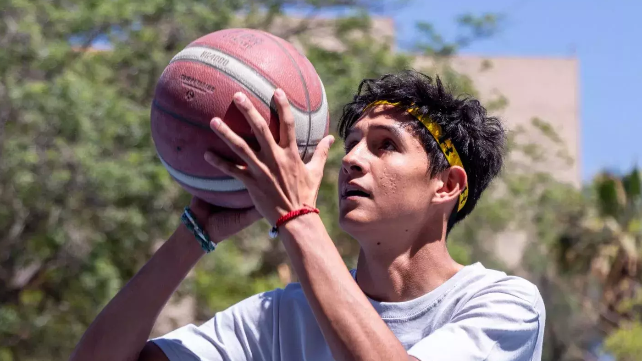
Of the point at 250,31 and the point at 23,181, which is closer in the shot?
the point at 250,31

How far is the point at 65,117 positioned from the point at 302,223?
9.98 m

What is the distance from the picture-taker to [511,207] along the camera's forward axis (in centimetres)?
1815

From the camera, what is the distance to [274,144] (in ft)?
8.89

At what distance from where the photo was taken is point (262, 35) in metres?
3.26

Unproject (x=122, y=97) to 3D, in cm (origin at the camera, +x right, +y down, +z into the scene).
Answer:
(-256, -107, 1376)

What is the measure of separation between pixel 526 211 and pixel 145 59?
9.57 metres

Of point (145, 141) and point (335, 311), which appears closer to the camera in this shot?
point (335, 311)

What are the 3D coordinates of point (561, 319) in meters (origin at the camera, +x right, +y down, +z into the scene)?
(6.10, 3.52, 27.13)

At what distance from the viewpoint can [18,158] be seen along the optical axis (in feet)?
40.3

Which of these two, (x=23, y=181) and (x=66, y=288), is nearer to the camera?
(x=23, y=181)

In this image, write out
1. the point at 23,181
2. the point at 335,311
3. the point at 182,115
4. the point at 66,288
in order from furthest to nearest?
the point at 66,288 → the point at 23,181 → the point at 182,115 → the point at 335,311

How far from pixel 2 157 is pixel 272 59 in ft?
33.7

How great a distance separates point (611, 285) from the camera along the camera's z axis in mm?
25664

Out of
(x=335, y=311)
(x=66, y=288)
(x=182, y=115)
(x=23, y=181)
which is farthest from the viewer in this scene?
(x=66, y=288)

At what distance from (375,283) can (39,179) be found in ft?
33.4

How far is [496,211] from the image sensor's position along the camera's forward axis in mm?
17312

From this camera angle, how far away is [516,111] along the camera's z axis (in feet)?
104

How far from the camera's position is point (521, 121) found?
105 feet

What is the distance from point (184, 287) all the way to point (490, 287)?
40.2 feet

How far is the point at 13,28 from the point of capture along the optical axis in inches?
489

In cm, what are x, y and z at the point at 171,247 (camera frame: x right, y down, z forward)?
(-45, 20, 321)

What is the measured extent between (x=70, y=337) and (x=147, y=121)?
3907mm
